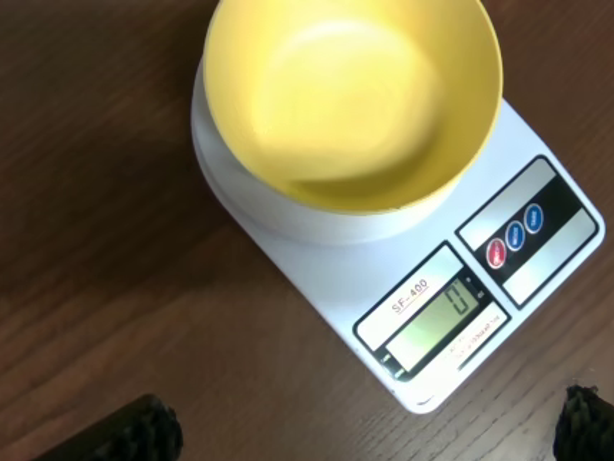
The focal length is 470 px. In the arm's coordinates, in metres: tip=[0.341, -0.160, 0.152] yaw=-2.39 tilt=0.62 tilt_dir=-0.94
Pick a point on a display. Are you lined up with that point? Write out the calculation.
Display: pixel (454, 305)
Spot straight below the gripper: (340, 367)
Offset right in the picture ≈ 0.058 m
Offset up in the picture ≈ 0.033 m
Picture right, in the arm's axes = (cos(yaw), sin(yaw)) = (cos(-2.39), sin(-2.39)) = (-0.731, -0.683)
Picture up, in the arm's axes = (-sin(yaw), cos(yaw)) = (0.683, -0.731)
Move = offset right × picture right + offset up × picture up = 0.058 × (-0.731, -0.683) + 0.033 × (0.683, -0.731) = (-0.020, -0.064) m
New position = tip + move = (0.341, -0.160) + (-0.020, -0.064) = (0.321, -0.224) m
Distance to move = √((-0.020)² + (-0.064)²) = 0.067 m
Lined up (within 0.02 m)? 0.067 ≥ 0.02, so no
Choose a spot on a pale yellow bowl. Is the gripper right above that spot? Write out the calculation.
Pale yellow bowl: pixel (355, 83)
Spot straight below the gripper: (340, 367)
Offset right in the picture ≈ 0.002 m
Offset up in the picture ≈ 0.140 m
Picture right, in the arm's axes = (cos(yaw), sin(yaw)) = (cos(-2.39), sin(-2.39)) = (-0.731, -0.683)
Picture up, in the arm's axes = (-sin(yaw), cos(yaw)) = (0.683, -0.731)
Move = offset right × picture right + offset up × picture up = 0.002 × (-0.731, -0.683) + 0.140 × (0.683, -0.731) = (0.094, -0.104) m
New position = tip + move = (0.341, -0.160) + (0.094, -0.104) = (0.435, -0.264) m
Distance to move = √(0.094² + (-0.104)²) = 0.140 m
Lined up (within 0.02 m)? 0.140 ≥ 0.02, so no
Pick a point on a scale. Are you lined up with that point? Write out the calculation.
Scale: pixel (421, 294)
Spot straight below the gripper: (340, 367)
Offset right in the picture ≈ 0.040 m
Offset up in the picture ≈ 0.039 m
Picture right, in the arm's axes = (cos(yaw), sin(yaw)) = (cos(-2.39), sin(-2.39)) = (-0.731, -0.683)
Picture up, in the arm's axes = (-sin(yaw), cos(yaw)) = (0.683, -0.731)
Move = offset right × picture right + offset up × picture up = 0.040 × (-0.731, -0.683) + 0.039 × (0.683, -0.731) = (-0.003, -0.056) m
New position = tip + move = (0.341, -0.160) + (-0.003, -0.056) = (0.338, -0.216) m
Distance to move = √((-0.003)² + (-0.056)²) = 0.056 m
Lined up (within 0.02 m)? 0.056 ≥ 0.02, so no
